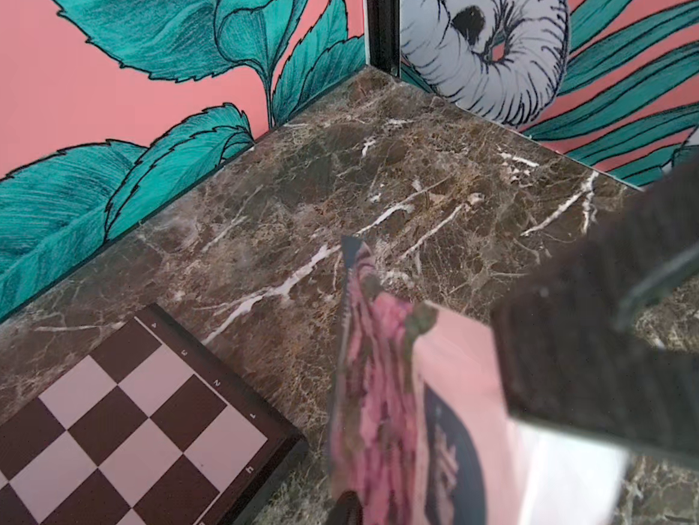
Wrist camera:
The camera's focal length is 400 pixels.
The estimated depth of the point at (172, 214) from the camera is 15 in.
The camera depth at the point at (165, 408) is 10 in.
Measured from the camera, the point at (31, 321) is 13 in away.
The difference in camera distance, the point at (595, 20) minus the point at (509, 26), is -3 in.
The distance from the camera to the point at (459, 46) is 19 in.
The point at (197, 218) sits 15 in from the camera.
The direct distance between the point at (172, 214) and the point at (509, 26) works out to 15 in.
